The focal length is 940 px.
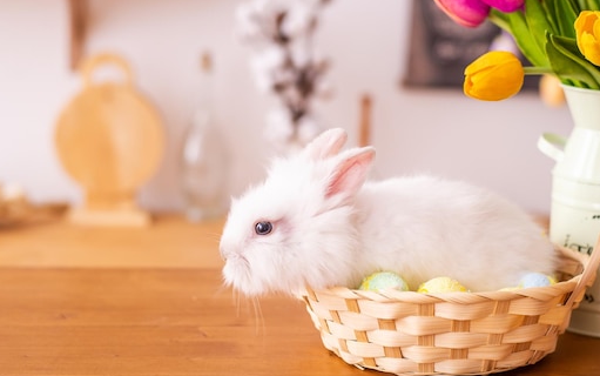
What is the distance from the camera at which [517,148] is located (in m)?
2.18

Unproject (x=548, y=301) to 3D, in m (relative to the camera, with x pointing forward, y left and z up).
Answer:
(0.88, -0.23, -0.11)

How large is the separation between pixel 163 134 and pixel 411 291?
1.24 meters

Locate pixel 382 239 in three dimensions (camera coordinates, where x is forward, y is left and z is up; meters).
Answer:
(0.93, -0.08, -0.05)

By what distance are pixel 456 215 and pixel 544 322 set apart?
0.14 m

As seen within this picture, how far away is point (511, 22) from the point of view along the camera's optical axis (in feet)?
3.37

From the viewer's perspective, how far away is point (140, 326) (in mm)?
1081

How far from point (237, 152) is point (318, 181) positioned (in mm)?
1263

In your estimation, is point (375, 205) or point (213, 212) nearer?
point (375, 205)

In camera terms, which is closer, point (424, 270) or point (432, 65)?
point (424, 270)

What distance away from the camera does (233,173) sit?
2181 mm

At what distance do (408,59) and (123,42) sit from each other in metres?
0.64

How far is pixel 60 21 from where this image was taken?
210 centimetres

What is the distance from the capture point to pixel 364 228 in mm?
933

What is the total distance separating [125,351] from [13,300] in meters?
0.25

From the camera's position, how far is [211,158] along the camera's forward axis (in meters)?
2.07

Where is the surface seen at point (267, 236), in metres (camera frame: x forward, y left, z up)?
(0.91, 0.03, -0.05)

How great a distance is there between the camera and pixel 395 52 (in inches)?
84.1

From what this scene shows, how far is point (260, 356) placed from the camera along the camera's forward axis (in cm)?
99

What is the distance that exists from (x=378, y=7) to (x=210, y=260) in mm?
752
